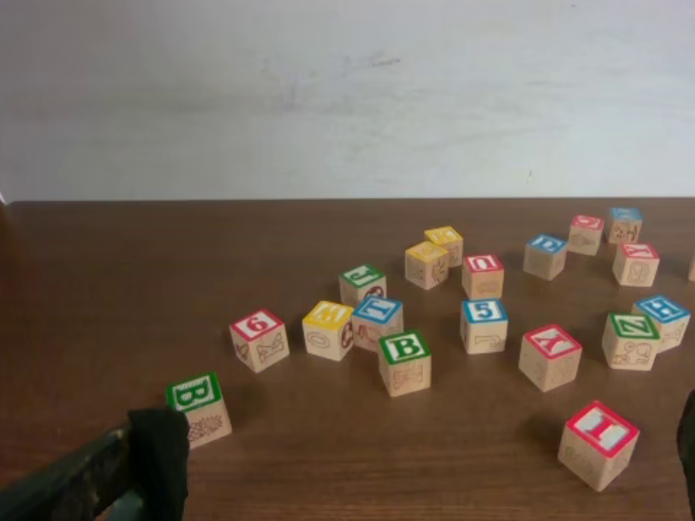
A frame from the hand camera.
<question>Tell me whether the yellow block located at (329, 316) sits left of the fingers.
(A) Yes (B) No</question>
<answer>A</answer>
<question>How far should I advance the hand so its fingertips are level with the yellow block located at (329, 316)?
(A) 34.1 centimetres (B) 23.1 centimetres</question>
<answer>B</answer>
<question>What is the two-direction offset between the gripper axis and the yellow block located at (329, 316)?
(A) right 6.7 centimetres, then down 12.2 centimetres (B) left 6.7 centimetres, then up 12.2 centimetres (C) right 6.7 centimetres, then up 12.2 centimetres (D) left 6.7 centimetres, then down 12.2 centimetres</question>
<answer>D</answer>
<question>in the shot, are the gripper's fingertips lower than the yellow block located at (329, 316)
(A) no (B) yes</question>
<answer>B</answer>
